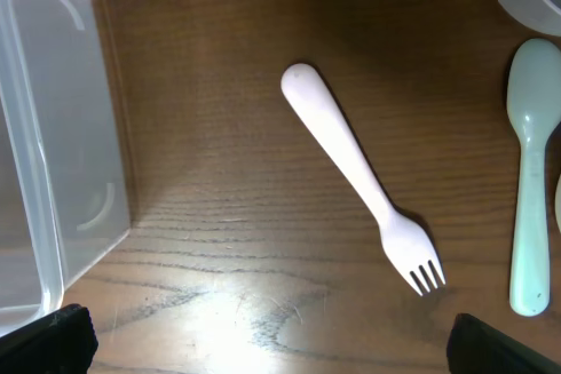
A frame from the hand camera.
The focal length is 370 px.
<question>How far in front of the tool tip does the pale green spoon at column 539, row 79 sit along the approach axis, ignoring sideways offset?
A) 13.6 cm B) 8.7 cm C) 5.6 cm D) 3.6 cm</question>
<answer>A</answer>
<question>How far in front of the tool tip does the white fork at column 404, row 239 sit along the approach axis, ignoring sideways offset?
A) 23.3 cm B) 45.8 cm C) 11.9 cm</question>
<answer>C</answer>
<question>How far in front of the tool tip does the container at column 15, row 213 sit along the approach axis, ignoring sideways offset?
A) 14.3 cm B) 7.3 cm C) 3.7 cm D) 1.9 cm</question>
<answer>A</answer>
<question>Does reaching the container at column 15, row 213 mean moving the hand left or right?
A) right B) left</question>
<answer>B</answer>
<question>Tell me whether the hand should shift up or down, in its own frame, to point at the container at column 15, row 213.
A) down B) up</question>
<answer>A</answer>
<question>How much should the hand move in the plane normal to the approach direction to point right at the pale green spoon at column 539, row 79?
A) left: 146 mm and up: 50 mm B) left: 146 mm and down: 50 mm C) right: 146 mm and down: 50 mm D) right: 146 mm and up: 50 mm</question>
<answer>D</answer>
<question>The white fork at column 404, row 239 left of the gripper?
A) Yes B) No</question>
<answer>B</answer>
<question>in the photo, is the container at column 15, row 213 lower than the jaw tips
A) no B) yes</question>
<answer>A</answer>
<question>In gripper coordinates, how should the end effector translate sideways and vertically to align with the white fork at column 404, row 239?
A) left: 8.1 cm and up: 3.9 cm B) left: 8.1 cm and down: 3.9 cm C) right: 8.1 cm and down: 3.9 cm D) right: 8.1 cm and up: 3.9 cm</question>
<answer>C</answer>
